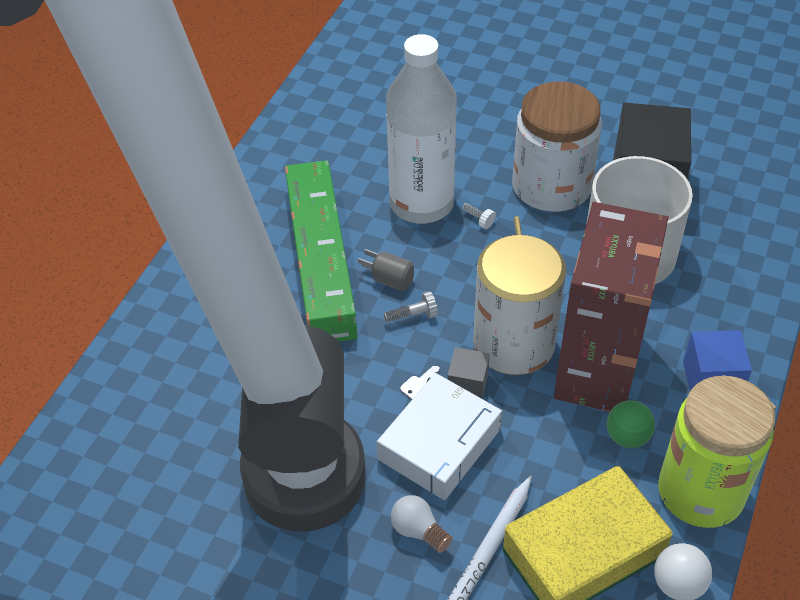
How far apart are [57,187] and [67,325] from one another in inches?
13.00

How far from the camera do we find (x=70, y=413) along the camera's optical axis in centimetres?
100.3

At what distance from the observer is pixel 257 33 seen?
2.37 metres

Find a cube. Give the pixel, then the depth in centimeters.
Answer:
(716, 356), 97.7 centimeters

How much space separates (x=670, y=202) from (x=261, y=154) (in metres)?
0.42

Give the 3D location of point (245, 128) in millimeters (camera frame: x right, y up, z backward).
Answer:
(-294, 326, -2186)

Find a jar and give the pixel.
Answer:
[556, 146]

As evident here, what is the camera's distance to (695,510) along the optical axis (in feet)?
2.95

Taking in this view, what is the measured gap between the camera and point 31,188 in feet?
6.87

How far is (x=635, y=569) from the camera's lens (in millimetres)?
889

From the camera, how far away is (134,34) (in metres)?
0.57

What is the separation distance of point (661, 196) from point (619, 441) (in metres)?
0.27

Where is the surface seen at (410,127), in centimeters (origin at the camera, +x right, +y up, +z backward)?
(1.0, 15.7, -104.5)

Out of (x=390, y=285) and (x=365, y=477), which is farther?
(x=390, y=285)

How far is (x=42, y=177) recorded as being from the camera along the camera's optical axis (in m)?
2.11

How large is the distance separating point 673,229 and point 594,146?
0.394ft

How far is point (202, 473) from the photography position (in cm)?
96.2

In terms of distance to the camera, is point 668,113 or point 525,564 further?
point 668,113
